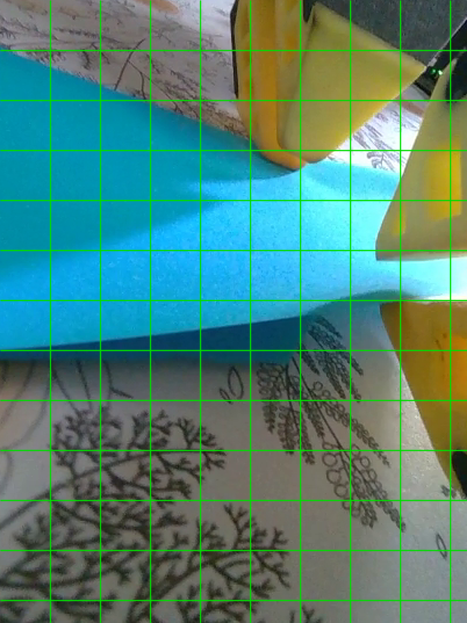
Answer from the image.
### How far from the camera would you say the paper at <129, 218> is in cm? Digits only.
9

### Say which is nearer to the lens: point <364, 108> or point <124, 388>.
point <124, 388>

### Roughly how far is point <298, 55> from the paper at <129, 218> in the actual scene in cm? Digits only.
7

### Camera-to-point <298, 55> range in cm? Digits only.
12

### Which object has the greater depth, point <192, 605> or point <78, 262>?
point <78, 262>

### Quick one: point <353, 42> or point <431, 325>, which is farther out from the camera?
point <353, 42>

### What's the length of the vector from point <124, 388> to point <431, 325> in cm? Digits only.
5

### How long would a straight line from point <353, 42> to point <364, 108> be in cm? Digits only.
2

